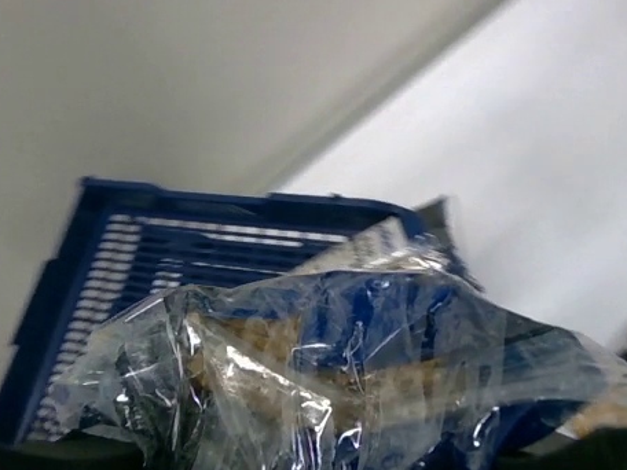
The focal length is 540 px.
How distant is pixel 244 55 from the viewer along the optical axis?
0.626 metres

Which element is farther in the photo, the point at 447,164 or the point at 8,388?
the point at 447,164

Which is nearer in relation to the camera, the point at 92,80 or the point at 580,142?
the point at 92,80

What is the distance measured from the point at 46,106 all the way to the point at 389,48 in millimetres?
462

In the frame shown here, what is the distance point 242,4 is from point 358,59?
21.8 cm

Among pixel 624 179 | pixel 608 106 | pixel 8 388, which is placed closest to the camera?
pixel 8 388

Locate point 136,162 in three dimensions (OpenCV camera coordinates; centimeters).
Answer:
(-19.9, -8.1, 63.3)

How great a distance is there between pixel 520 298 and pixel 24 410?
0.522 metres

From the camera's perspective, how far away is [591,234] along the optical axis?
633mm

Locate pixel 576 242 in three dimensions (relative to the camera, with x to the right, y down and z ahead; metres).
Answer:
(0.320, 0.009, 0.633)

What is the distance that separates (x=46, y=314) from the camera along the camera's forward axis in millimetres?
495

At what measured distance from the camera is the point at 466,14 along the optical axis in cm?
83.3

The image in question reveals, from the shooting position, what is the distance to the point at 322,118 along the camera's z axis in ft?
2.587

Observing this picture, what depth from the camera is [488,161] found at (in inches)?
28.06

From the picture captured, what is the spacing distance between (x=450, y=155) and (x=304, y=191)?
20.7cm

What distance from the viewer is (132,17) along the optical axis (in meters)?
0.515

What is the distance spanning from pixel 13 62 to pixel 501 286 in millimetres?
543

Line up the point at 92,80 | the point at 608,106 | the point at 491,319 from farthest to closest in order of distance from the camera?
the point at 608,106 > the point at 92,80 > the point at 491,319

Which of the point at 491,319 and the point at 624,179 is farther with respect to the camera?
the point at 624,179

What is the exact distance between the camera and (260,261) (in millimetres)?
505

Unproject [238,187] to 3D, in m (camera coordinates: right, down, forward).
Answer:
(-0.103, -0.065, 0.769)

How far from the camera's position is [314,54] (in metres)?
0.694

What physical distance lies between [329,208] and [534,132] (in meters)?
0.405
